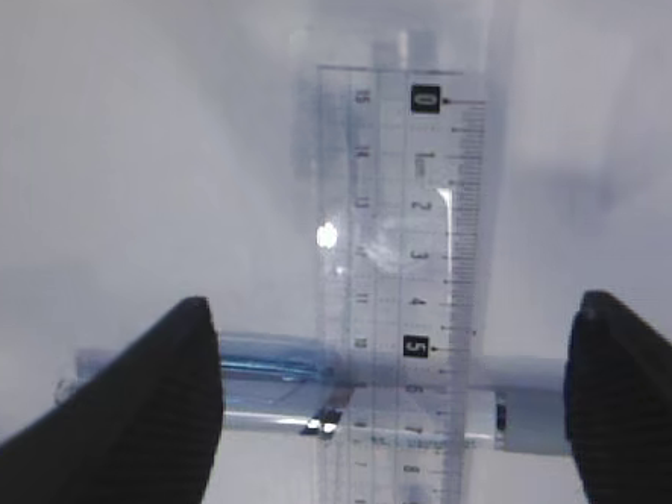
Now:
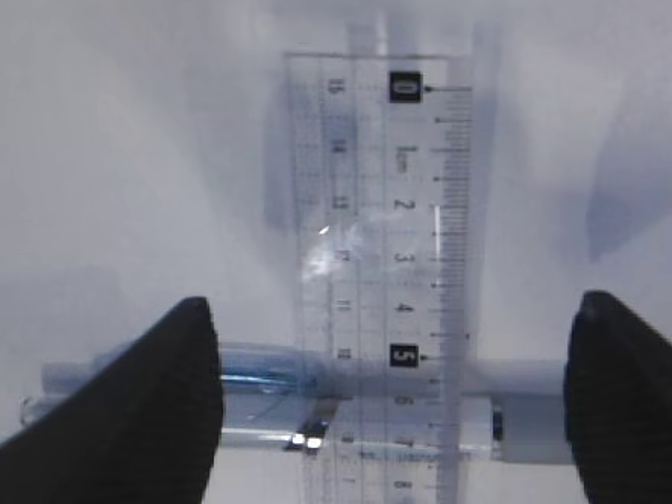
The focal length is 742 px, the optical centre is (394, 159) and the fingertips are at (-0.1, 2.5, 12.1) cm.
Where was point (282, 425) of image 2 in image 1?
[300, 411]
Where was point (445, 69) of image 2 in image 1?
[462, 83]
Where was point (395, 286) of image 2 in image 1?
[409, 281]
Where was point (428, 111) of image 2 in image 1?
[446, 121]
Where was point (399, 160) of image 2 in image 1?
[418, 165]
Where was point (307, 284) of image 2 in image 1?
[327, 277]
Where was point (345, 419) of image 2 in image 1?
[358, 406]
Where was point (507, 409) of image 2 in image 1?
[510, 401]
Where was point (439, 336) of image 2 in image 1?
[449, 329]
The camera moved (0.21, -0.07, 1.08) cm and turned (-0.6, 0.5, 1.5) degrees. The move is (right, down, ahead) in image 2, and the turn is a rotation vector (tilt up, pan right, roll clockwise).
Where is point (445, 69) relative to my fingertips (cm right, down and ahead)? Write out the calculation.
Same point in image 1: (462, 83)
Lens distortion: small
With the camera's turn undone = (462, 83) rotated by (0.6, -0.5, -1.5) degrees = (453, 74)
Shift in x = 453 - 445 = 8 px, too small to triangulate
Estimated depth ≈ 11.0 cm
Right of the camera = (x - centre x) × depth / focal length = (445 - 394) × 11.0 / 742 = 0.8 cm
Down from the camera = (y - centre y) × depth / focal length = (69 - 159) × 11.0 / 742 = -1.3 cm
From the fingertips = (right, down, depth) - fingertips = (0.8, -1.3, 11.0) - (-0.1, 2.5, 12.1) = (0.9, -3.8, -1.1) cm
Would closing now pinch that exact spot? no
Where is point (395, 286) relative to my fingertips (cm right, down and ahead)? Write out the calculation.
Same point in image 1: (409, 281)
Lens distortion: small, but the parallax is too slight for a reliable depth
Estimated depth ≈ 12.6 cm
Right of the camera = (x - centre x) × depth / focal length = (395 - 394) × 12.6 / 742 = 0.0 cm
Down from the camera = (y - centre y) × depth / focal length = (286 - 159) × 12.6 / 742 = 2.2 cm
From the fingertips = (right, down, depth) - fingertips = (0.0, 2.2, 12.6) - (-0.1, 2.5, 12.1) = (0.1, -0.3, 0.5) cm
Would closing now pinch that exact spot? maybe
